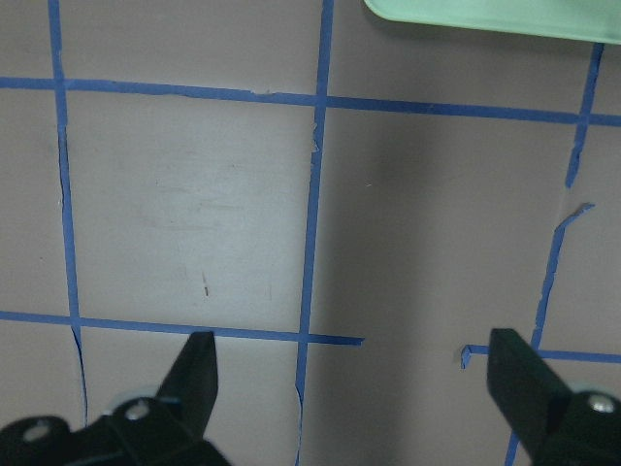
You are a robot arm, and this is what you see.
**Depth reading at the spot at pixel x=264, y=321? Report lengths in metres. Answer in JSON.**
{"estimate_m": 0.467}

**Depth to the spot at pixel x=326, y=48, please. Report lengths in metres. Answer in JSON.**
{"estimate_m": 0.397}

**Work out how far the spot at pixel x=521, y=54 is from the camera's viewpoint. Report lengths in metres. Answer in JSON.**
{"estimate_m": 0.395}

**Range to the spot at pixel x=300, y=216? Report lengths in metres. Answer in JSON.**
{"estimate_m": 0.436}

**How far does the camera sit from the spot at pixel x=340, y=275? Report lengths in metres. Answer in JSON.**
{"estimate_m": 0.452}

